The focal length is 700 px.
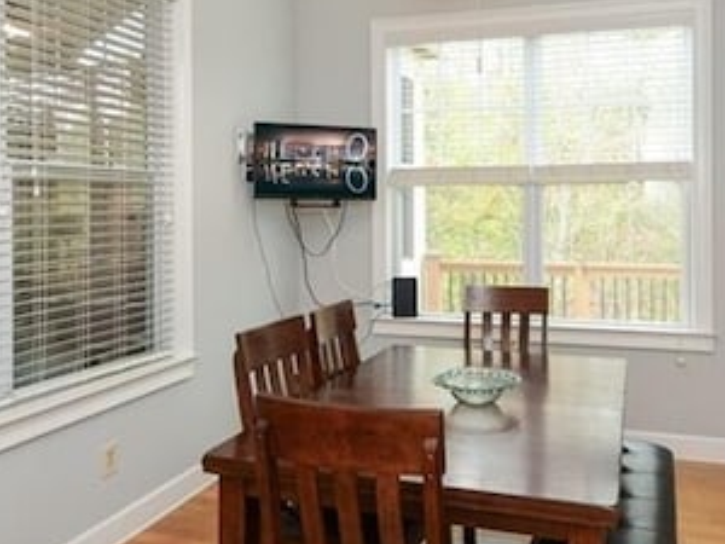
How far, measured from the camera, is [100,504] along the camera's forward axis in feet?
9.44

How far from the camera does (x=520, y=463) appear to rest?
5.30 ft

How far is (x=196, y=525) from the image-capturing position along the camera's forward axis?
313 centimetres

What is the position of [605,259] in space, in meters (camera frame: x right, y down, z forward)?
(1.36, -0.07, 3.77)

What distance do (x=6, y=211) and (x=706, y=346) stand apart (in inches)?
128

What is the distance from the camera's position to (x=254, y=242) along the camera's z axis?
12.8 ft

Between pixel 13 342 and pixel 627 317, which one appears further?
pixel 627 317

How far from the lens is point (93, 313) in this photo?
2884 mm

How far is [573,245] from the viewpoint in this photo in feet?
12.6

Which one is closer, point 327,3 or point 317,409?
point 317,409

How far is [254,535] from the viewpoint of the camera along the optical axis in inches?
71.3

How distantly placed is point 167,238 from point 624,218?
2377 mm

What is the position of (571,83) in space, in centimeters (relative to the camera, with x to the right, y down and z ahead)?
(117, -106, 375)

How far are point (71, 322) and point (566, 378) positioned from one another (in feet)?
6.15

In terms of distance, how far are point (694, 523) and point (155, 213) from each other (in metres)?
2.70

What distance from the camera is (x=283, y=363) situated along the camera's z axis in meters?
2.20

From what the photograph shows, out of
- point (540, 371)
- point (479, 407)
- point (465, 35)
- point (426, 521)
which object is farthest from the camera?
point (465, 35)

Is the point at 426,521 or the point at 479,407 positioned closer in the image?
the point at 426,521

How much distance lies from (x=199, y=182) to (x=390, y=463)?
7.84 feet

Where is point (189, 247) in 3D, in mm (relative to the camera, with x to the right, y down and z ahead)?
(-799, -122, 3336)

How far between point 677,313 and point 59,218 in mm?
3022

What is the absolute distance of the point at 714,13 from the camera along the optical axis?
340 cm

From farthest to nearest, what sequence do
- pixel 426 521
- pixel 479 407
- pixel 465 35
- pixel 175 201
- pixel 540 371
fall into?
1. pixel 465 35
2. pixel 175 201
3. pixel 540 371
4. pixel 479 407
5. pixel 426 521
